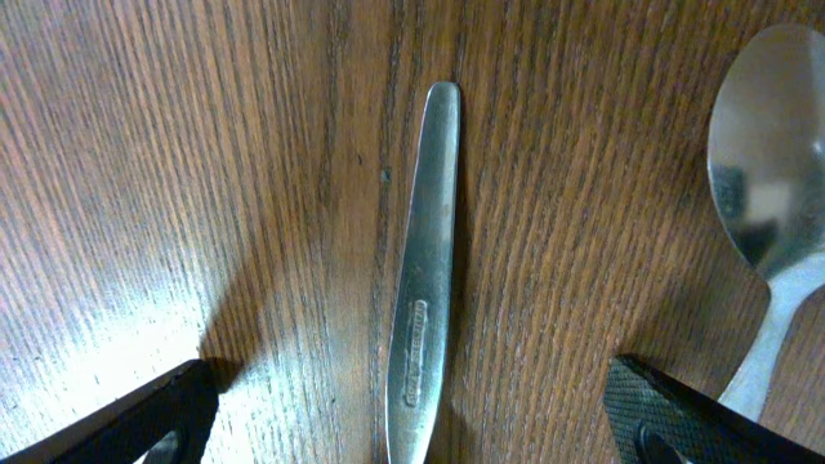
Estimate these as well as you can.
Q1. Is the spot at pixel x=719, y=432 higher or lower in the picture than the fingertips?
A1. Lower

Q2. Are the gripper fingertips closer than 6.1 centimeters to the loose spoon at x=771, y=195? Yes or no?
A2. No

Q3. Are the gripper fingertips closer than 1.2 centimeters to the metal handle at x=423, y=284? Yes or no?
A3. No

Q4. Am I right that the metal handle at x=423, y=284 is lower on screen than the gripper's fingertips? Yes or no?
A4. No

